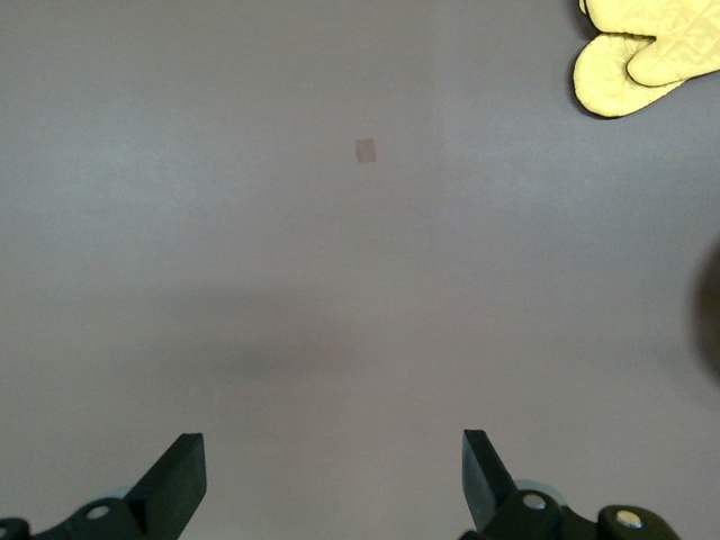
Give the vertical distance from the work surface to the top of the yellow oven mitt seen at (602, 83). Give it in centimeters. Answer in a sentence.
Measured up from the work surface, the highest point of the yellow oven mitt seen at (602, 83) is at 1.5 cm.
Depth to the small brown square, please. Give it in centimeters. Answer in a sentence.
The small brown square appears at a camera distance of 56.9 cm.
